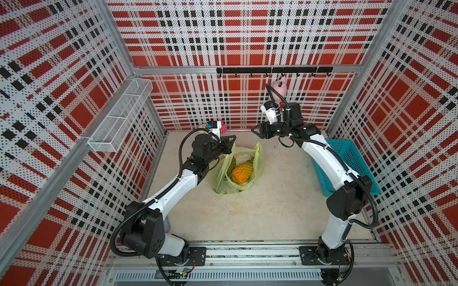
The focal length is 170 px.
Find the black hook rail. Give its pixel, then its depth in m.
(282, 70), 0.903 m
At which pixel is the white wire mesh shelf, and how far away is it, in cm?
(110, 135), 69.8 cm
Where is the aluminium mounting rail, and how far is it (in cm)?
(226, 261), 74.8 cm
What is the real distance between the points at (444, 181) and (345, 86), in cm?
64.2
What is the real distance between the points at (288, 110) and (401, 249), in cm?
75.6
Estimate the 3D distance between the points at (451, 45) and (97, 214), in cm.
137.6
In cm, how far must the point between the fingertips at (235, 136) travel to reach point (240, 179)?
25.1
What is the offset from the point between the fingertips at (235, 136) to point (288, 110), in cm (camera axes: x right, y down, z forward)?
19.5, -8.1, -16.7
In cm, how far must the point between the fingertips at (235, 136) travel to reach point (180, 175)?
31.8
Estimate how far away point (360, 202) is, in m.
0.502
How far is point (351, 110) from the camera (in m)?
1.041
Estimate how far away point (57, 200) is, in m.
0.547
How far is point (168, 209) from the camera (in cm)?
48.0
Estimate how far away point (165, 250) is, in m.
0.545
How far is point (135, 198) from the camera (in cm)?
95.2
